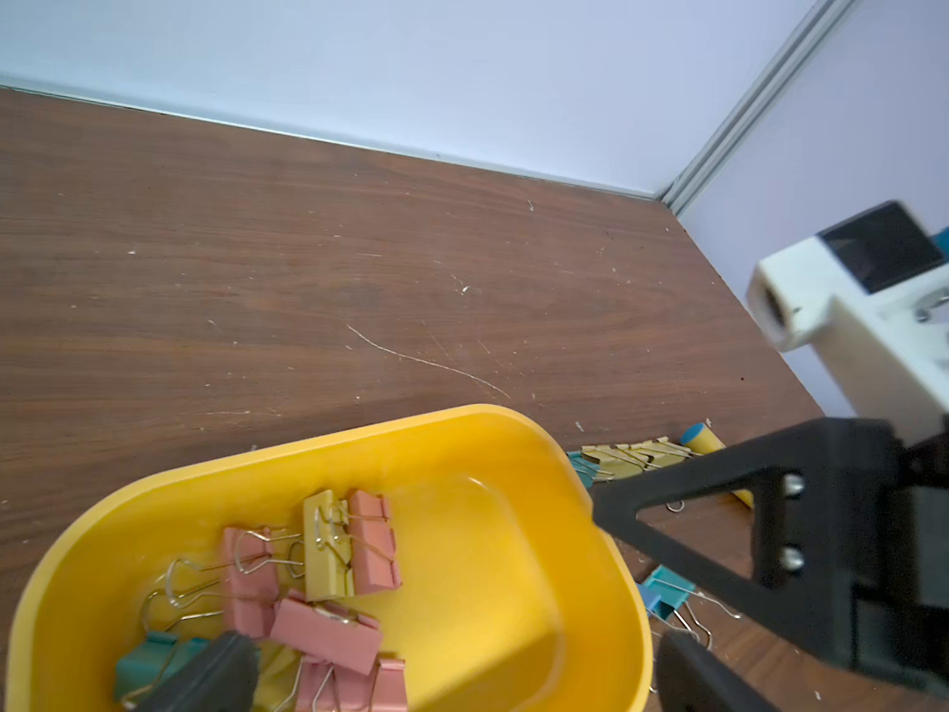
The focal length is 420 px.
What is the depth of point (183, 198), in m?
0.334
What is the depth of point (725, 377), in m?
0.476
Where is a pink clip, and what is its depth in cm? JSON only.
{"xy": [331, 633], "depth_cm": 19.8}
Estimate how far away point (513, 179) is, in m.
0.527
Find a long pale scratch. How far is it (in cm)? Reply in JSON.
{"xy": [347, 326], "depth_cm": 32.6}
